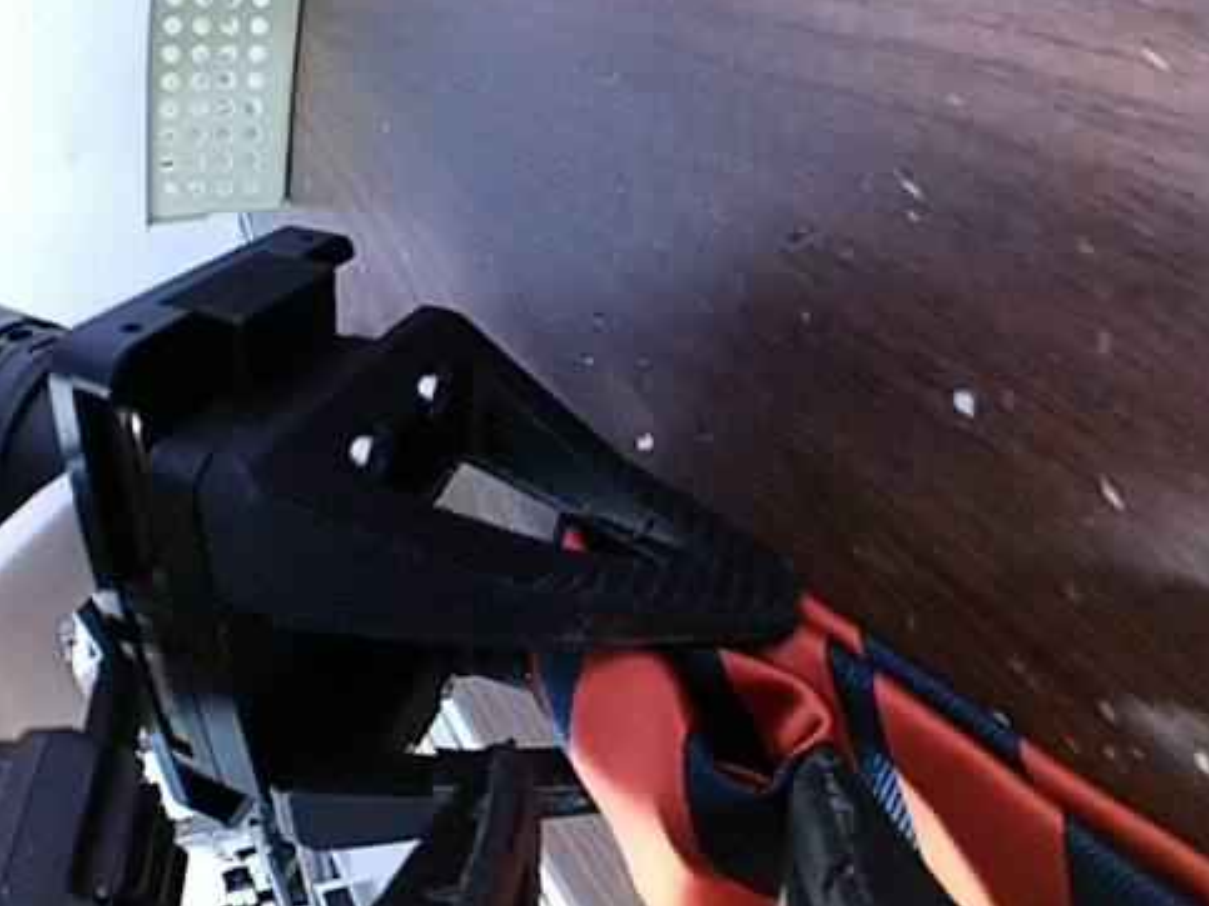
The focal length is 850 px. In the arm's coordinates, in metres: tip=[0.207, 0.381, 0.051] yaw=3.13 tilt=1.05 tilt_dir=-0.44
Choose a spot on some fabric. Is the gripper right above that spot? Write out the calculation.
Fabric: at (687, 739)
Where the gripper would land: (659, 782)
Gap right in the picture ≈ -0.005 m, after correcting for the viewing angle (in raw pixels, the point is right of the landing spot)
Gap up in the picture ≈ 0.001 m
Picture right, in the arm's axes = (cos(yaw), sin(yaw)) = (cos(3.13), sin(3.13)) = (-1.000, 0.012)
Picture up, in the arm's axes = (-sin(yaw), cos(yaw)) = (-0.012, -1.000)
Move = gap right × picture right + gap up × picture up = -0.005 × (-1.000, 0.012) + 0.001 × (-0.012, -1.000) = (0.005, -0.001) m
Target = tip + move = (0.207, 0.381) + (0.005, -0.001) = (0.212, 0.380) m
Length of the move = √(0.005² + (-0.001)²) = 0.005 m
Lined up (within 0.02 m)? 0.005 < 0.02, so yes
